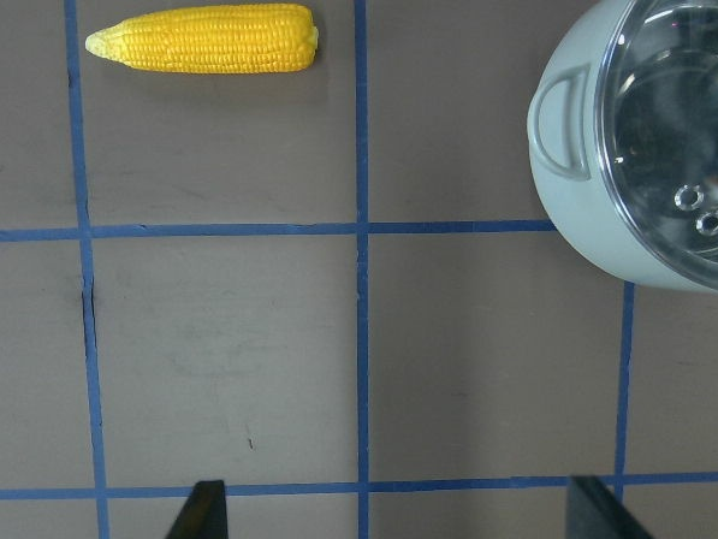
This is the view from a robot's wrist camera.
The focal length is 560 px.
end effector tip to the corn near (x=207, y=40) distance:
38.0 centimeters
TCP lateral offset to the pot near (x=585, y=203):
15.1 centimeters right
the pot near (x=585, y=203) forward distance from tips along the gripper's pointing direction:
23.5 centimeters
